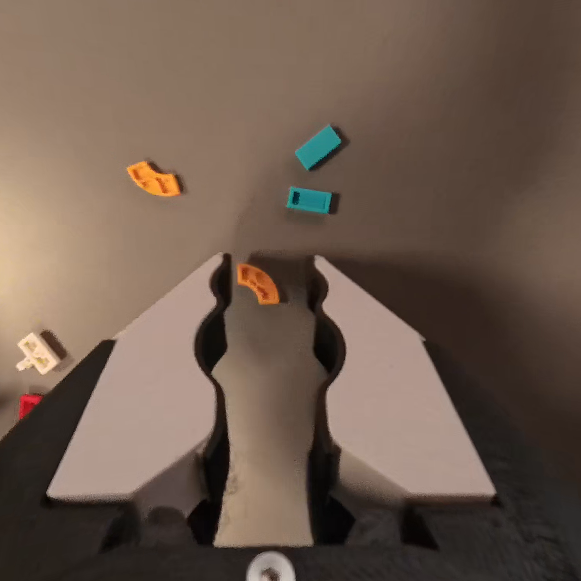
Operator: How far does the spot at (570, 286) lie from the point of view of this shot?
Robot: 16.1 cm
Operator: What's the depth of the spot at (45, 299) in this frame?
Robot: 16.2 cm
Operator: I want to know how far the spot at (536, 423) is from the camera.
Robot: 16.5 cm
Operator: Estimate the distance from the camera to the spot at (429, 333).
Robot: 16.3 cm
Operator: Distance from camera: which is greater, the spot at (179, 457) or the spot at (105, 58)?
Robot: the spot at (105, 58)
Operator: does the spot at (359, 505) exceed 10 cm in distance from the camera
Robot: no
